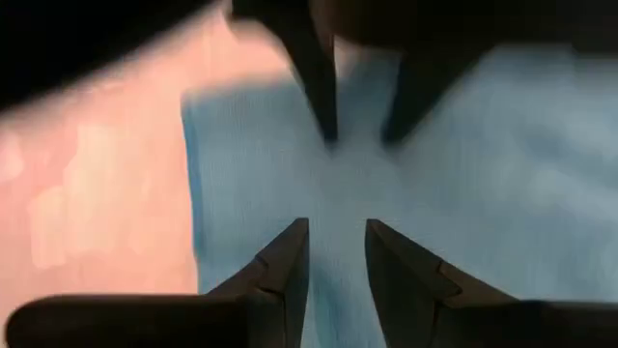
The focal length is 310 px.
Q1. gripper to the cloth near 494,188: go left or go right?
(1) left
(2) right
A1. (2)

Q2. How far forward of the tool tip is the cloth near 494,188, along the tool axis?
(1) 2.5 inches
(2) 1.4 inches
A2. (2)

